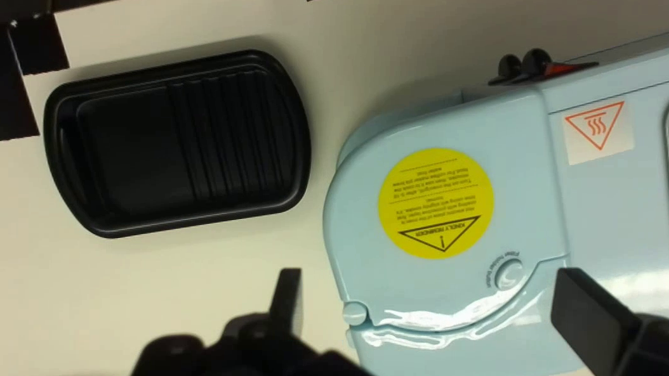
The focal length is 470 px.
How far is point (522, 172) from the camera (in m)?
0.260
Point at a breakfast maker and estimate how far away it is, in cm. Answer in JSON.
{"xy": [533, 186], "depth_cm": 26.1}
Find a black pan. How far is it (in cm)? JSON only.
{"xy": [178, 144], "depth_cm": 48.3}
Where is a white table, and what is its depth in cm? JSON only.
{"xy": [181, 279], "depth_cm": 52.6}
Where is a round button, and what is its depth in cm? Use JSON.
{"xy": [510, 274], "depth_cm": 27.4}
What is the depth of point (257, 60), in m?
0.440
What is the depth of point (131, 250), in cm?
52.0
